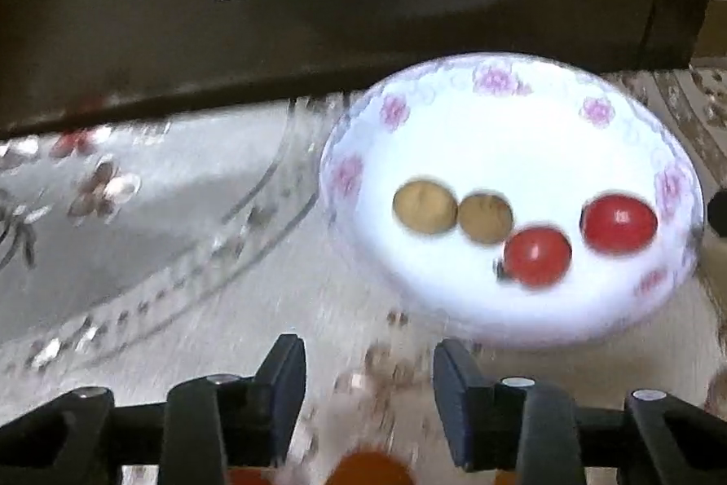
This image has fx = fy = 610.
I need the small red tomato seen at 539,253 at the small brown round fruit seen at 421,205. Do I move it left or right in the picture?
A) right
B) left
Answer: B)
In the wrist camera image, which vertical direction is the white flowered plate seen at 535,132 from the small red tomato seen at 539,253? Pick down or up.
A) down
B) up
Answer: B)
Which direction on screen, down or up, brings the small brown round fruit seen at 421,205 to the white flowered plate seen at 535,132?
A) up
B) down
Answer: A)
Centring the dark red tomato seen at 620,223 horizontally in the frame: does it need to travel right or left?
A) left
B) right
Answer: A)
